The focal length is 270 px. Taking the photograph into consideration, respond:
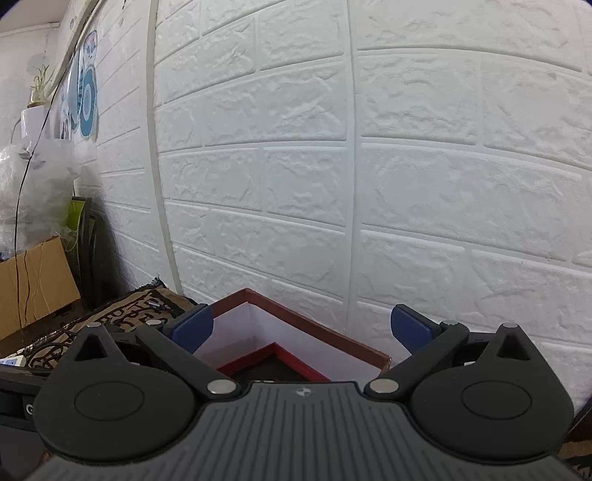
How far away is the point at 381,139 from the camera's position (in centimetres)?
20.5

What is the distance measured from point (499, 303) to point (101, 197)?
84.9 cm

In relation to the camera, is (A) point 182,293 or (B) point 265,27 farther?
(A) point 182,293

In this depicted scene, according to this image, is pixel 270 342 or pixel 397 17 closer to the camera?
pixel 397 17

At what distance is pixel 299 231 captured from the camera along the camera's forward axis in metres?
0.28

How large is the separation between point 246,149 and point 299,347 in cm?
21.5

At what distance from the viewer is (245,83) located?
25.3 centimetres

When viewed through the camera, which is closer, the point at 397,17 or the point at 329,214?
the point at 397,17

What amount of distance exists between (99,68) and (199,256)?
597 mm

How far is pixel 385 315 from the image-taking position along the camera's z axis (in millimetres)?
256

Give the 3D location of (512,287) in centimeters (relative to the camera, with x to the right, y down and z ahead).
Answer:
(17.2, 3.9, 17.9)

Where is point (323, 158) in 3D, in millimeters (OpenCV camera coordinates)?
(18, -72, 238)

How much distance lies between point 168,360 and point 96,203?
84.4cm

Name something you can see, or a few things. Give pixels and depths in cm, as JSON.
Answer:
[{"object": "wall", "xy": [370, 147], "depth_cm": 21.2}]

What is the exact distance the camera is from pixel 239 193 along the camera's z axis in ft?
1.01

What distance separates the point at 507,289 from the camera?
18.2cm

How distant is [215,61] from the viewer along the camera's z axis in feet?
0.86

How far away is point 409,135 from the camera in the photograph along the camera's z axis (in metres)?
0.19
